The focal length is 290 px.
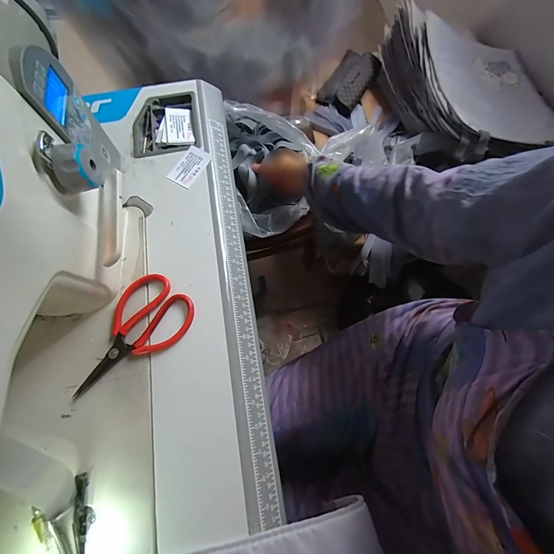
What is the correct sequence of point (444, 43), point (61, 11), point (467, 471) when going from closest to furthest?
point (467, 471)
point (61, 11)
point (444, 43)

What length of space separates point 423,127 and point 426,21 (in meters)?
0.289

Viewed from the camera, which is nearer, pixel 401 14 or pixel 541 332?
pixel 541 332

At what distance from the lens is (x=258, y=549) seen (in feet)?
0.932

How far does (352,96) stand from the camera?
917 mm

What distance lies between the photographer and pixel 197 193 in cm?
41.7

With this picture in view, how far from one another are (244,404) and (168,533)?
0.136 m

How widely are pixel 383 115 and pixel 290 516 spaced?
1053mm

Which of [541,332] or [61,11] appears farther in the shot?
[61,11]

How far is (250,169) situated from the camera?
2.025 feet

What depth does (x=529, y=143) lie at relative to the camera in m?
0.691

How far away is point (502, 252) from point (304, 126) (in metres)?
0.781

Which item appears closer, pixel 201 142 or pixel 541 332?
pixel 541 332

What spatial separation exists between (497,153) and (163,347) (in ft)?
2.807

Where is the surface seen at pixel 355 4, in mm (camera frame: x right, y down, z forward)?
(191, -663, 718)

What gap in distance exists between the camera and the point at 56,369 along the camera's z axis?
1.134ft

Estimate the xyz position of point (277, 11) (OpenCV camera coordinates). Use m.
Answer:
(0.001, -0.639, 0.710)

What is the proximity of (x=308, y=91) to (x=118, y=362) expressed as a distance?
96.2 centimetres

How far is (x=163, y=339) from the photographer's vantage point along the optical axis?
0.350m

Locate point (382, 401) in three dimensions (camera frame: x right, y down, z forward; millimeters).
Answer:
(161, 190, 451)

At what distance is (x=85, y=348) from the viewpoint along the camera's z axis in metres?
0.354

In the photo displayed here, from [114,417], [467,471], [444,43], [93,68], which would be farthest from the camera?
[444,43]

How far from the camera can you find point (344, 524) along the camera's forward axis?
1.014 feet
